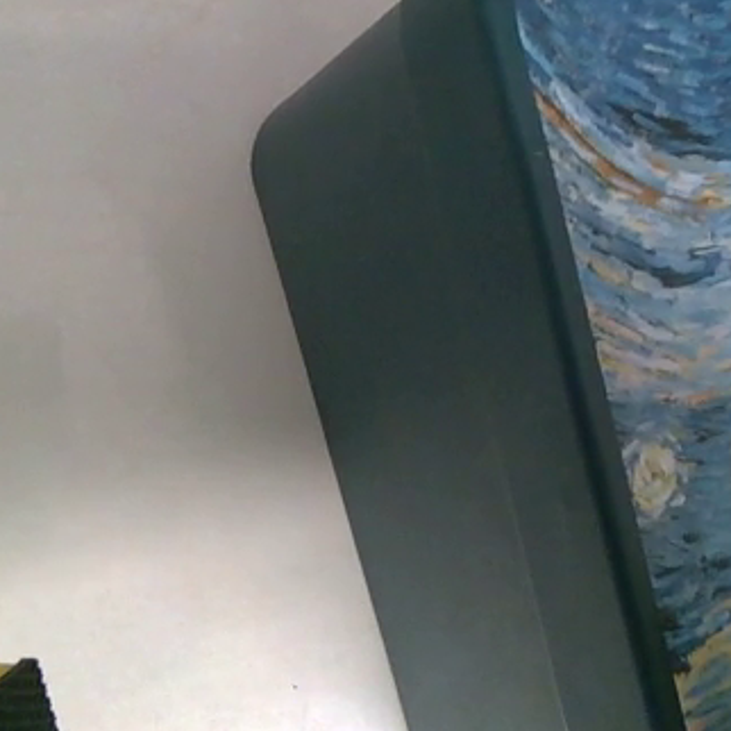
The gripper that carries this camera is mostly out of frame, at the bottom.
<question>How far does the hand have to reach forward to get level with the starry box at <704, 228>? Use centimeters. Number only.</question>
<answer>1.0</answer>
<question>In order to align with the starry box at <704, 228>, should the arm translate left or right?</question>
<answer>right</answer>
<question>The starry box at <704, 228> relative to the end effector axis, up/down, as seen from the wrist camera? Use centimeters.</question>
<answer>up 4.8</answer>
